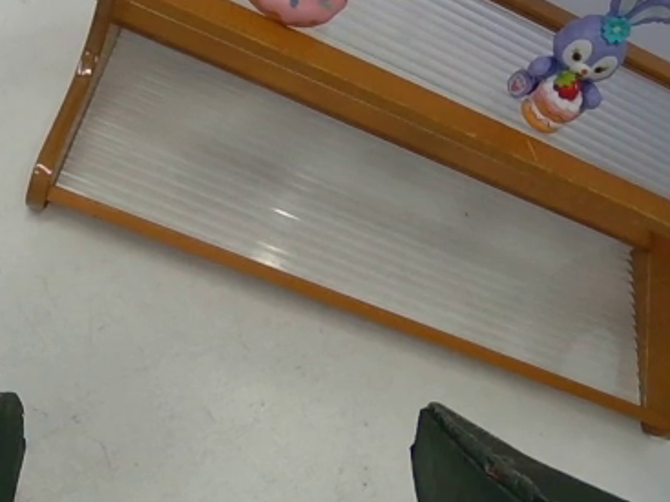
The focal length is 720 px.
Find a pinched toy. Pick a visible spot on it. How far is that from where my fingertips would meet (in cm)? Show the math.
Where the fingertips would meet: pixel (214, 415), depth ≈ 14.9 cm
Pinched toy: pixel (557, 88), depth ≈ 38.0 cm
Forward = object depth - fingertip depth = 38.0 - 14.9 = 23.1 cm
Right of the fingertips ≈ 17.5 cm
Down from the fingertips ≈ -14.8 cm
Total distance = √(forward² + right² + down²) = √(23.1² + 17.5² + (-14.8)²) = 32.5 cm
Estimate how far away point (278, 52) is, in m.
0.354
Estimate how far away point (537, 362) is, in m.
0.538
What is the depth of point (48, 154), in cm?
42.7
